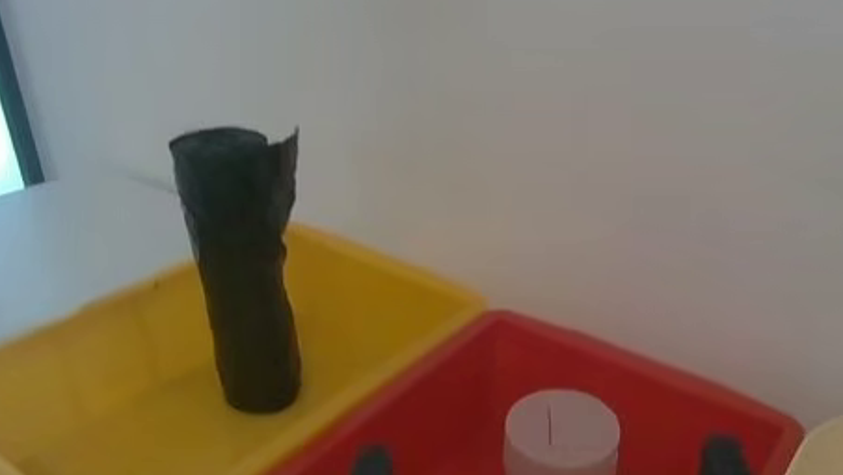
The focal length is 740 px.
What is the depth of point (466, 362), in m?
0.398
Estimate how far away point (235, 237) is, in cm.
37.2
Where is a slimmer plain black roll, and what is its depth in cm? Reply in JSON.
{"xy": [246, 272], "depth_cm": 38.5}
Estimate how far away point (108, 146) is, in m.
0.736
